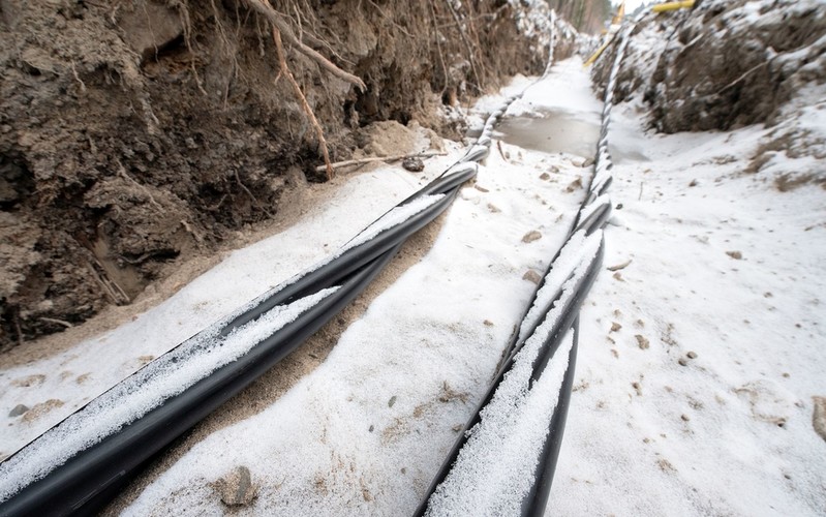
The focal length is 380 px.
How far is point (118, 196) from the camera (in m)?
0.792
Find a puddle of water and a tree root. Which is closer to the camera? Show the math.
Puddle of water: pixel (551, 133), depth ≈ 201.6 cm
Tree root: pixel (302, 100), depth ≈ 90.5 cm
Depths: 90.5 < 201.6
Closer: tree root
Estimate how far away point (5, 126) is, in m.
0.668
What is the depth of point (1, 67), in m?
0.651
